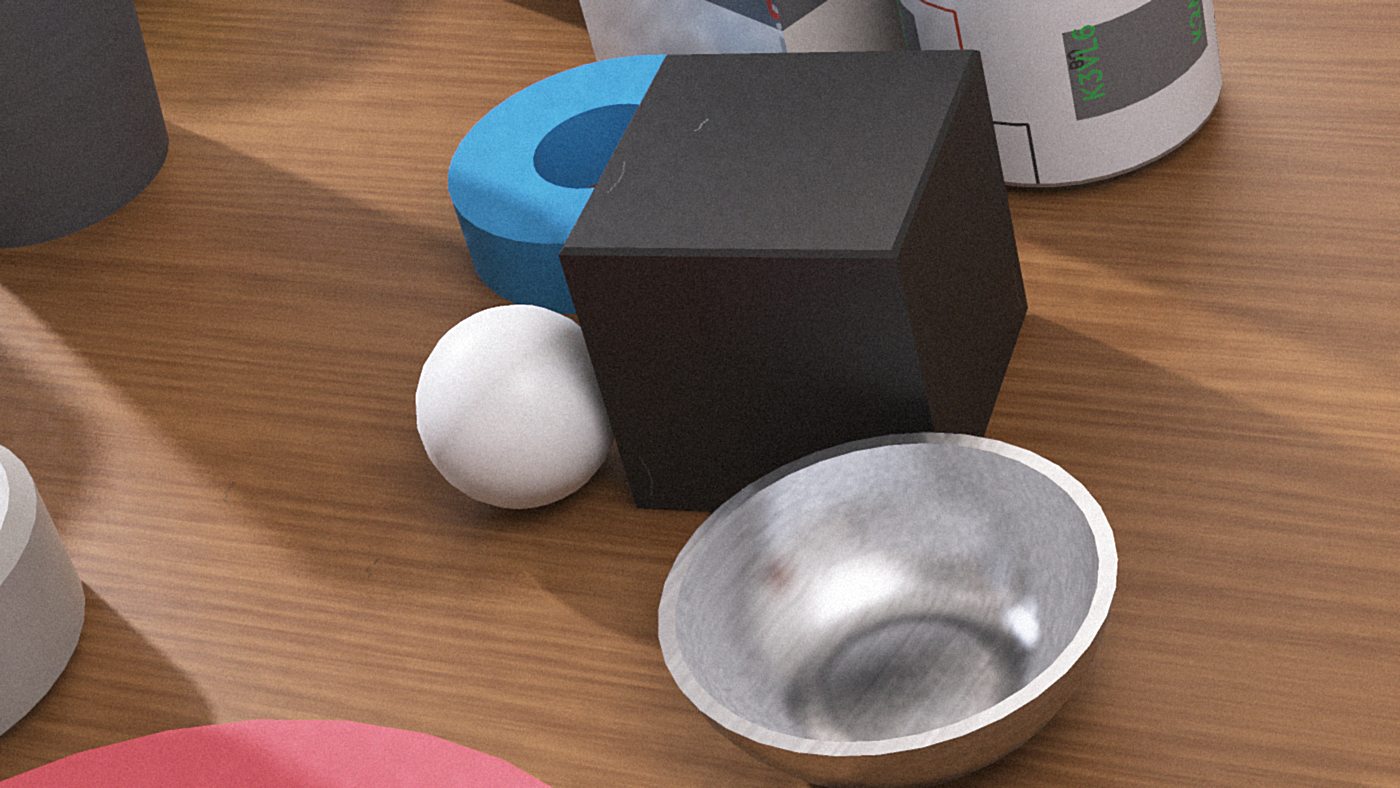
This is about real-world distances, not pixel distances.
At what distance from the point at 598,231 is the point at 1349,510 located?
0.145 m

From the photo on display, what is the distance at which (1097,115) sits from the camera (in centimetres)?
59.7

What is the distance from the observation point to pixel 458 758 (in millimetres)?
495

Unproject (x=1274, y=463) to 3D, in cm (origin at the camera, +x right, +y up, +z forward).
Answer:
(10.6, -1.3, 53.3)

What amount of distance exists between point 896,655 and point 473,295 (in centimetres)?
16.3

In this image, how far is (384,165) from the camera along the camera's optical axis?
68.2 cm

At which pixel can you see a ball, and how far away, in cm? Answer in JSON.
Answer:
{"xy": [513, 408], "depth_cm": 54.4}

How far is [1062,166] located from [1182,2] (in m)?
0.042

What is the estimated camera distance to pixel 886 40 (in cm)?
64.7

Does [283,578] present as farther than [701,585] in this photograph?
Yes

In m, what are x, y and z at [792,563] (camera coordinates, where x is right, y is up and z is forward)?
(0.017, -0.031, 0.520)

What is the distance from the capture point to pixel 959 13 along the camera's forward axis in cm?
58.9

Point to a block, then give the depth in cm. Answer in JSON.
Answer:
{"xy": [795, 264], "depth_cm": 50.8}

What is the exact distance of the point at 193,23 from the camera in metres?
0.757

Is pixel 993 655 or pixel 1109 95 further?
pixel 1109 95

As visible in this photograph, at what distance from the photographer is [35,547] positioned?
0.549m

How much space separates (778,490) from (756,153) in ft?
0.211

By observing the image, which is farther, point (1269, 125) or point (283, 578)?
point (1269, 125)

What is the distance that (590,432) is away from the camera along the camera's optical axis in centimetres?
55.1
